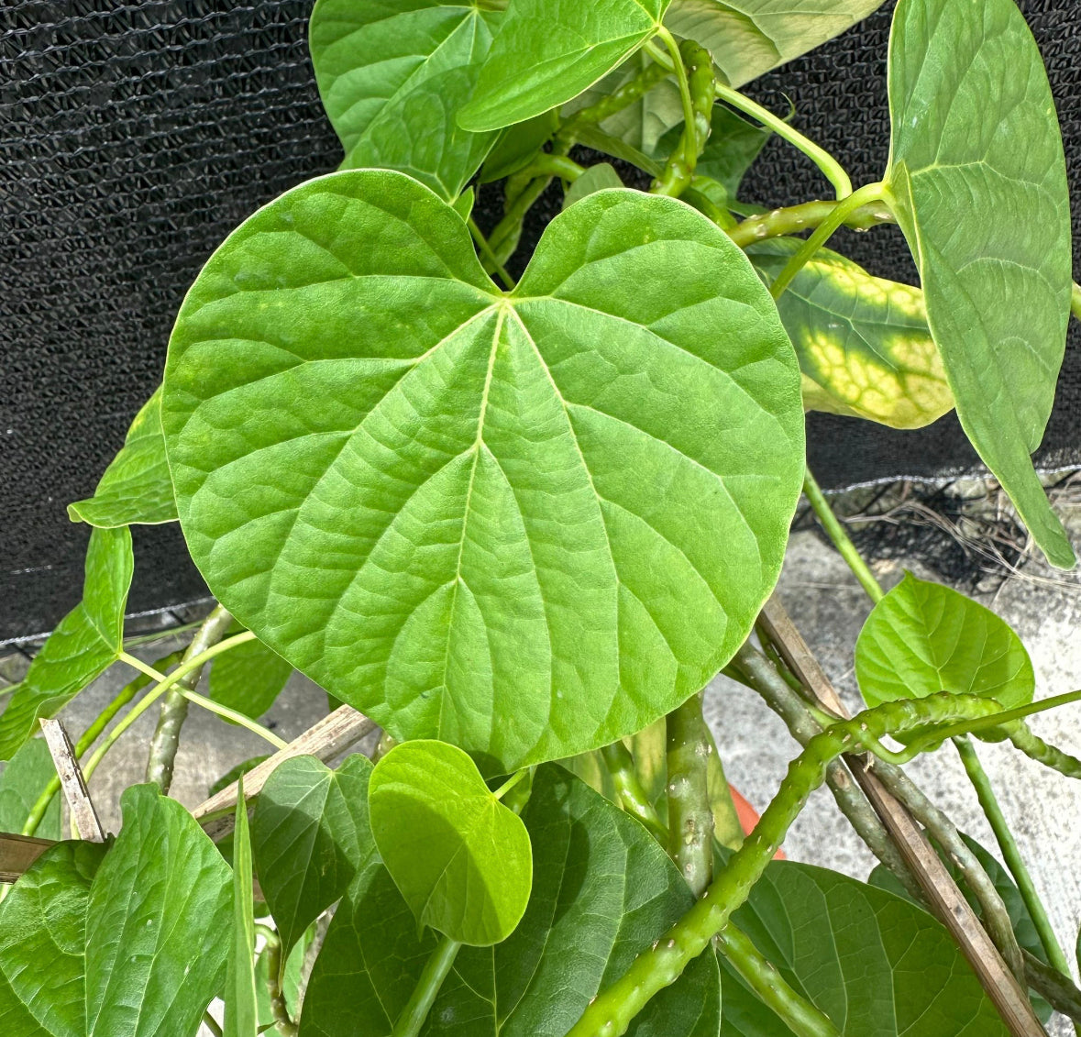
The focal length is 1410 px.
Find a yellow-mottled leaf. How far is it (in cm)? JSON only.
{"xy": [858, 339], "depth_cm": 45.1}
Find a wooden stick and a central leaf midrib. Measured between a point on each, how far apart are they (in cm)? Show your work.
Wooden stick: at (303, 745), depth ≈ 38.3 cm
Central leaf midrib: at (467, 504), depth ≈ 31.9 cm
Gap in the image plane ≈ 8.1 cm
Depth gap = 38.3 - 31.9 = 6.4 cm
Straight-line distance = sqrt(gap in the image plane^2 + depth gap^2) = sqrt(8.1^2 + 6.4^2) = 10.3 cm
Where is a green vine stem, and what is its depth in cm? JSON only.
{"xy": [1012, 852], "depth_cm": 41.3}
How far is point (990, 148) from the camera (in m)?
0.33
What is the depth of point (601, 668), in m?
0.31
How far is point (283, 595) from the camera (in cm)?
31.9
